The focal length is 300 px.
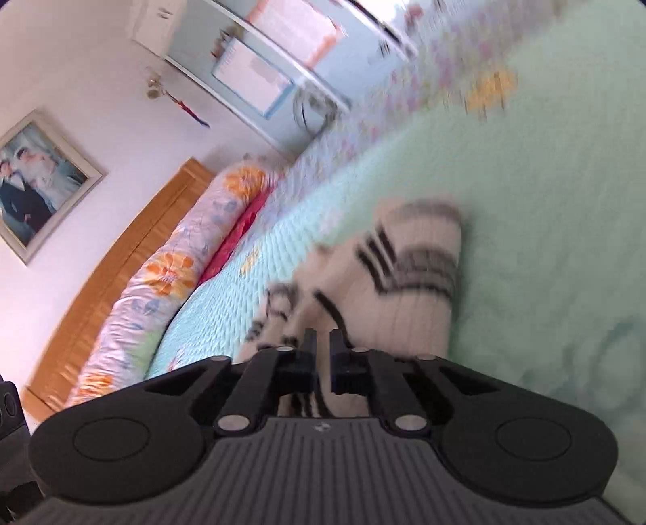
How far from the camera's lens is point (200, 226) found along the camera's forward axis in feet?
3.829

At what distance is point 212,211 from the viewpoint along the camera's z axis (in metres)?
1.219

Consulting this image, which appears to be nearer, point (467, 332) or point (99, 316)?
point (467, 332)

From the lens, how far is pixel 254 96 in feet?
6.885

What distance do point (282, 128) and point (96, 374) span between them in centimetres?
215.8

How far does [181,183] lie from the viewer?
1626 mm

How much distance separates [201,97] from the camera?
206.3 centimetres

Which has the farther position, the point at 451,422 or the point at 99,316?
the point at 99,316

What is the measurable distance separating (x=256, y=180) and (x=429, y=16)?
1439 millimetres

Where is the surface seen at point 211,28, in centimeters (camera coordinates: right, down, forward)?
(-86.9, -180.7, 165.7)

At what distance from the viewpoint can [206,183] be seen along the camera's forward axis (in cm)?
172.1

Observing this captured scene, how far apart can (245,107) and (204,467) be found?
261.2 centimetres

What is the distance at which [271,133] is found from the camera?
2.335 meters

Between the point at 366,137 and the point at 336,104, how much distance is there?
168.0 centimetres

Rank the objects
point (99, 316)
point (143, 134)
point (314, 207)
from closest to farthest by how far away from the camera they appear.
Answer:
point (314, 207) < point (99, 316) < point (143, 134)

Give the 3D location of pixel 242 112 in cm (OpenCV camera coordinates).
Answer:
(-69.1, -126.9, 224.1)

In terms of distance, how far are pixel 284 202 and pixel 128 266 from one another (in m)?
1.001

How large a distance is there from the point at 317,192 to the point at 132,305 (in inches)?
32.82

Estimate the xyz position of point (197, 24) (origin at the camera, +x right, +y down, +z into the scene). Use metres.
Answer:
(-0.996, -1.874, 1.643)

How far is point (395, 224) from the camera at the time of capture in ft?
0.539

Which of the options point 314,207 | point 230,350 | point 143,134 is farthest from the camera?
point 143,134

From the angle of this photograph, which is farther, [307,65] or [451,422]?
[307,65]

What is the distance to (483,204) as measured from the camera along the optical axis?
166 mm
